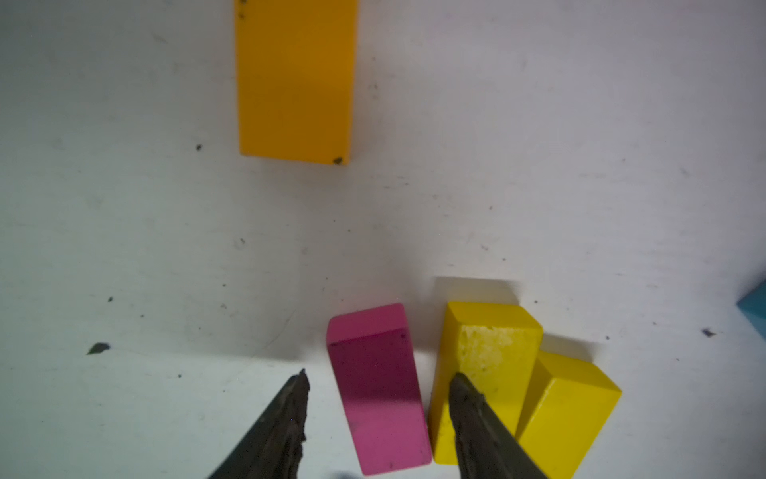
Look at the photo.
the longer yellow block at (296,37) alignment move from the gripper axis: 2.0 centimetres left and 9.9 centimetres up.
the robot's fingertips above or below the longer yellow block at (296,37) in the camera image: Below.
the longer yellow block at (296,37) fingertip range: 10.2 centimetres.
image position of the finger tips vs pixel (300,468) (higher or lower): Higher.
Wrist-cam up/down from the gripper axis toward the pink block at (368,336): Up.
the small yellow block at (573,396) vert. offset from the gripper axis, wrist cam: 0.7 centimetres down.
